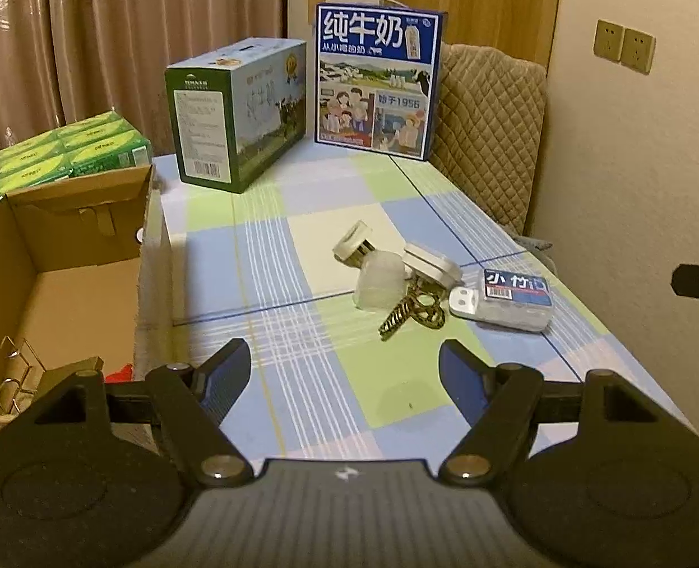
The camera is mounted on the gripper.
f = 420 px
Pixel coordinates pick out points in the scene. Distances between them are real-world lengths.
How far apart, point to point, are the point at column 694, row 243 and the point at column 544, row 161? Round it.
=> 19 inches
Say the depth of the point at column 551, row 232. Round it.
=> 42 inches
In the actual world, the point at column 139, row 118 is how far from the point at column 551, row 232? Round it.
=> 59 inches
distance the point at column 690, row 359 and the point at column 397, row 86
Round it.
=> 34 inches
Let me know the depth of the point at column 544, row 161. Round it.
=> 40 inches
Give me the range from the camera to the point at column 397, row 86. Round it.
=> 26 inches
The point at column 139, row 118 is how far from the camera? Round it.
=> 54 inches
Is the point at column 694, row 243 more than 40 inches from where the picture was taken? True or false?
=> false
